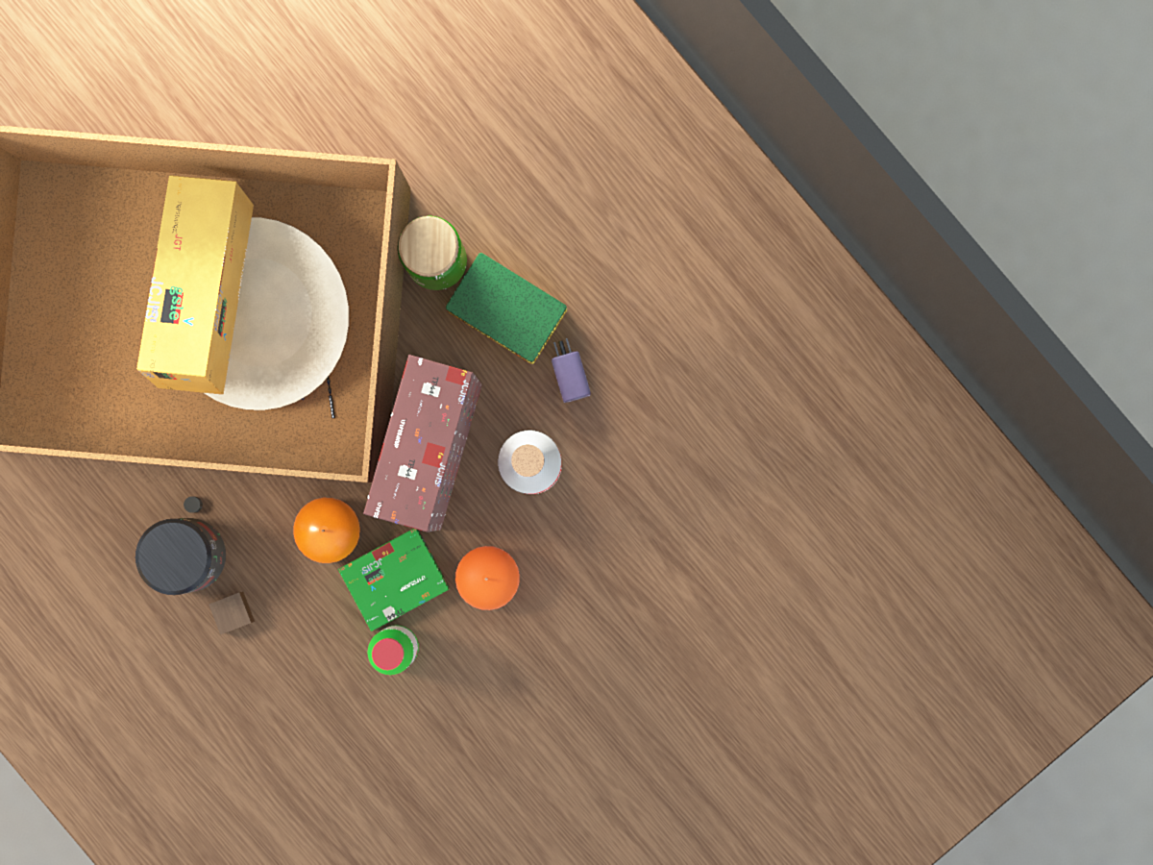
What is the depth value of the cap at (193, 505)?
=> 2.59 m
What is the depth value of the box at (424, 445)?
=> 2.38 m
What is the depth value of the jar at (432, 253)?
=> 2.47 m
